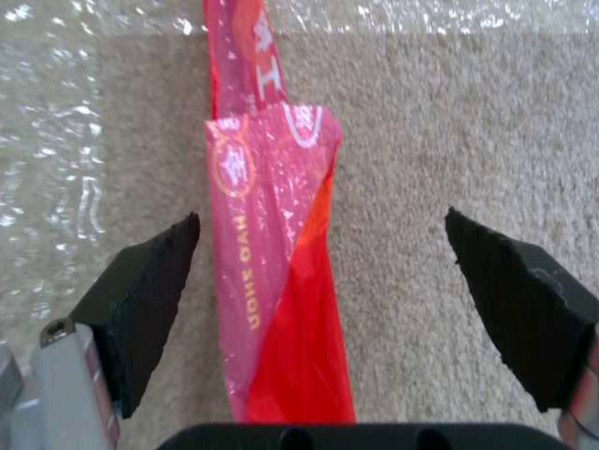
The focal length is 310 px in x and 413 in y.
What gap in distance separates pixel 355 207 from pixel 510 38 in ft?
0.424

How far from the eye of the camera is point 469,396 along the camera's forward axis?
0.550 feet

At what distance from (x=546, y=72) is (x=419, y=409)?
174 mm

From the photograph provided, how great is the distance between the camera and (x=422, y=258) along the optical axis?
0.553 ft

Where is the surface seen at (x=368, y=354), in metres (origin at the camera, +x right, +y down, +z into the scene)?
(0.036, 0.051, 0.160)

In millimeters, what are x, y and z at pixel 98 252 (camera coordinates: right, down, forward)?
(-94, 10, 141)

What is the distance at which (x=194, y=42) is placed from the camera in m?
0.156

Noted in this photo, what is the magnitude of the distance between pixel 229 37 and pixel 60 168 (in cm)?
9.2

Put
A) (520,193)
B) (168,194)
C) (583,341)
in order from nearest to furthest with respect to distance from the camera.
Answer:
(583,341), (168,194), (520,193)

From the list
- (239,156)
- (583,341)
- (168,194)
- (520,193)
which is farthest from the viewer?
(520,193)

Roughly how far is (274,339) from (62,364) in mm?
69

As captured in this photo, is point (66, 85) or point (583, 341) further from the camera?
point (66, 85)

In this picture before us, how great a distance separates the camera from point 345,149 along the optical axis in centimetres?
16.5

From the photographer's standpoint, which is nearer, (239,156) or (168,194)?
(239,156)

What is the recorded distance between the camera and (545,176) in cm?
18.5

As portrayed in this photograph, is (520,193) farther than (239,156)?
Yes

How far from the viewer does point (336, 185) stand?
0.534 feet

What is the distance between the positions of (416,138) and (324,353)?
107 millimetres

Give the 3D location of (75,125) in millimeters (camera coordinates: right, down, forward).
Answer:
(-107, -35, 144)

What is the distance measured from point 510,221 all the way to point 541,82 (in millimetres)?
71

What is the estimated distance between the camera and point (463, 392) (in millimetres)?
167

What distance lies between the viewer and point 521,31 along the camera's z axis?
0.188 m

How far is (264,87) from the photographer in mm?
154
